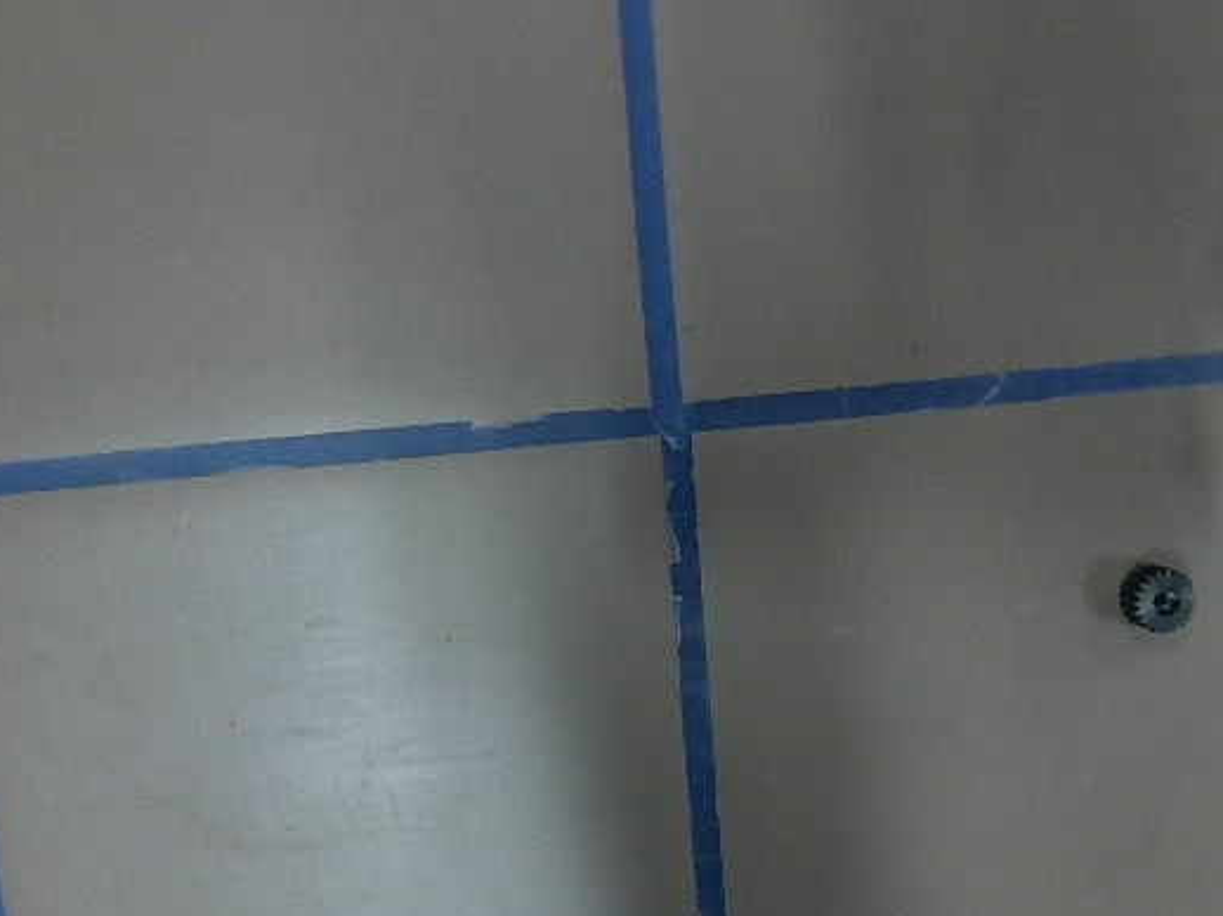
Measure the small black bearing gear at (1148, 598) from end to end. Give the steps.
Real size ≈ 2.4 cm
Edges: (1120, 598), (1195, 598)
Size in pixels = 1195 - 1120 = 75 px
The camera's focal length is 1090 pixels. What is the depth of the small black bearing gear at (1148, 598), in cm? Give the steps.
Depth = focal length × real size / size in pixels = 1090 × 2.4 / 75 = 34.9 cm
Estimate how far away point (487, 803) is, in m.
0.37
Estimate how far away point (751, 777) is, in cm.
37.3
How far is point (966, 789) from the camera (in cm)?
37.7
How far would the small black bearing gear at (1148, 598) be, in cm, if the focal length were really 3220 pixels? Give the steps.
Depth = focal length × real size / size in pixels = 3220 × 2.4 / 75 = 103.0 cm
